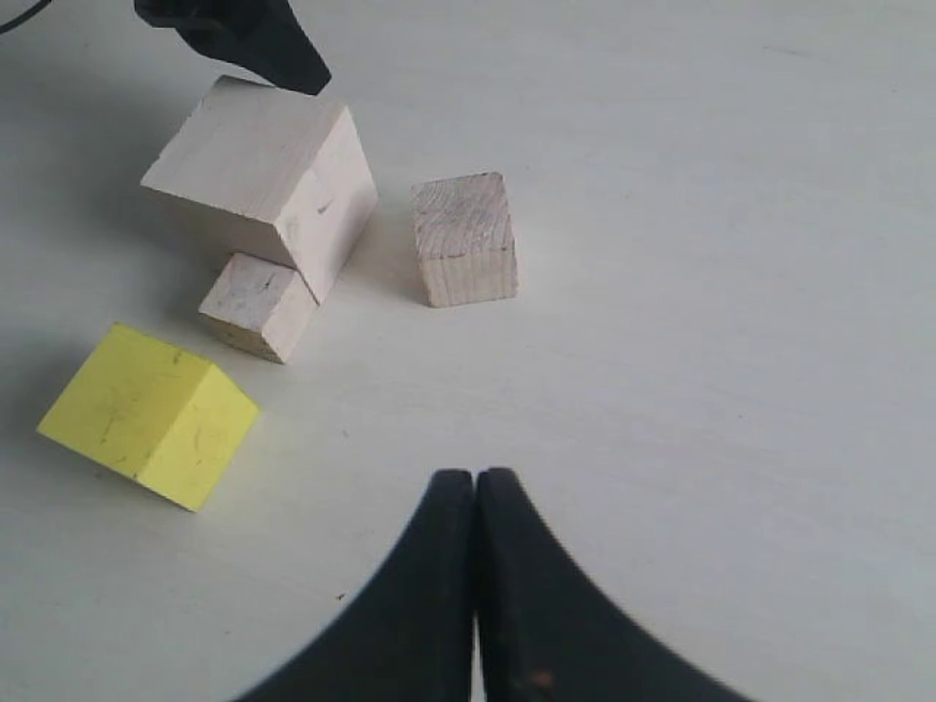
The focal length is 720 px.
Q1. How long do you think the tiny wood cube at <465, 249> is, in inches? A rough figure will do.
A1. 3 inches

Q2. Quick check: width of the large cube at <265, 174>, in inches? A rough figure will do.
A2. 4 inches

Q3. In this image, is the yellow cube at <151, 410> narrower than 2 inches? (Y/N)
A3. N

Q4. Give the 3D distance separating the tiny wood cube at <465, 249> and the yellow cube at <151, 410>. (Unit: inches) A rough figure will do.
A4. 6 inches

